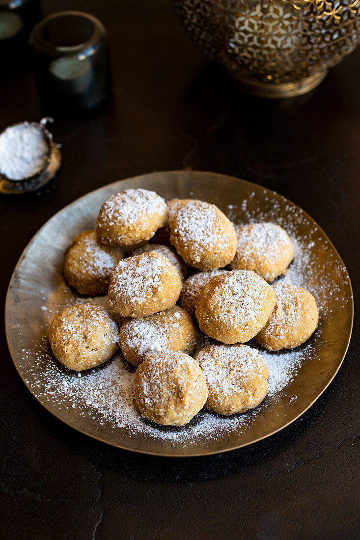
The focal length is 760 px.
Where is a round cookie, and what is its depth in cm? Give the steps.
Pixel: (235, 306)
Endpoints: (199, 327), (269, 285)
Size in the image = √((269 - 199)² + (327 - 285)²) = 82 px
Actual size ≈ 5.1 cm
Depth = focal length × actual size / size in the image = 760 × 5.1 / 82 = 47.3 cm
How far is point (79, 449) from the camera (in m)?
0.482
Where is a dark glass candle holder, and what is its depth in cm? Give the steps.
Pixel: (70, 61)
Endpoints: (65, 11), (76, 111)
Size in the image = √((76 - 65)² + (111 - 11)²) = 101 px
Actual size ≈ 8.5 cm
Depth = focal length × actual size / size in the image = 760 × 8.5 / 101 = 64.0 cm
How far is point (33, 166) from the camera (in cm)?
63.3
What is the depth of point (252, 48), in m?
0.610
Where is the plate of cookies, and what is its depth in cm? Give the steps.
Pixel: (178, 314)
Endpoints: (5, 322), (351, 306)
Size in the image = √((351 - 5)² + (322 - 306)²) = 346 px
Actual size ≈ 22.7 cm
Depth = focal length × actual size / size in the image = 760 × 22.7 / 346 = 49.9 cm
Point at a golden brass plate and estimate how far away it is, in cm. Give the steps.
Pixel: (205, 427)
Endpoints: (8, 338), (351, 306)
Size in the image = √((351 - 8)² + (338 - 306)²) = 344 px
Actual size ≈ 23.0 cm
Depth = focal length × actual size / size in the image = 760 × 23.0 / 344 = 50.8 cm
